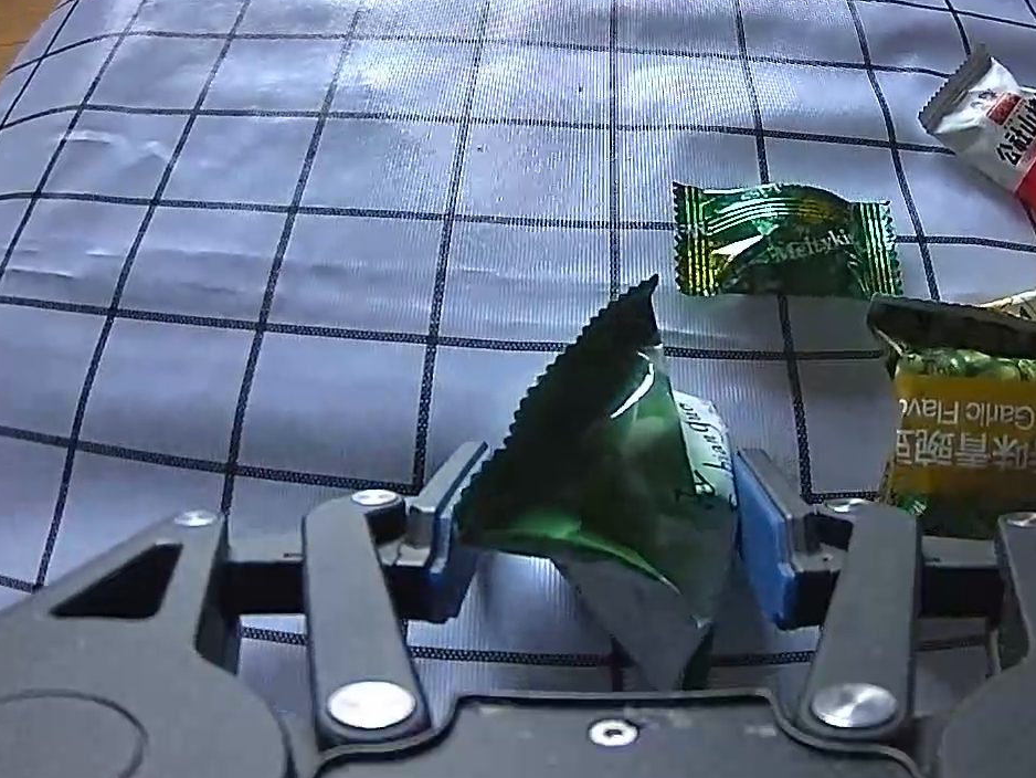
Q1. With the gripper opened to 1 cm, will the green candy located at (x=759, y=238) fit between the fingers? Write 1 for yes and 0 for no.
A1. 0

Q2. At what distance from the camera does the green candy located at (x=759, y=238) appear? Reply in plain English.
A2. From where the picture was taken, the green candy located at (x=759, y=238) is about 18.6 cm away.

